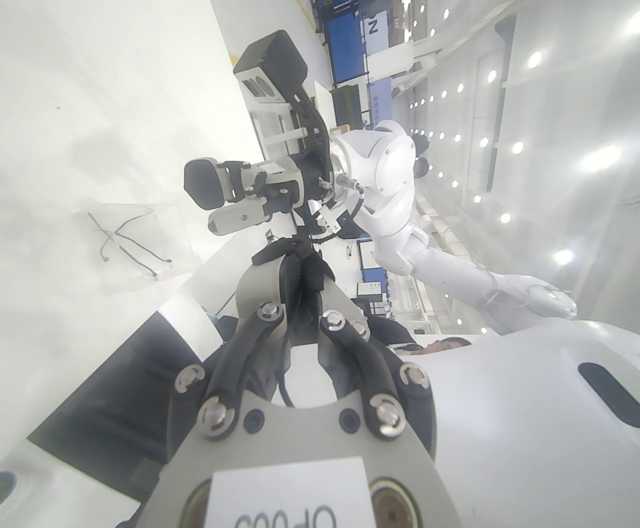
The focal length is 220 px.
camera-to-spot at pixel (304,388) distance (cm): 35.6
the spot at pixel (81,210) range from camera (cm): 23.4
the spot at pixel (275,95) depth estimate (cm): 18.6
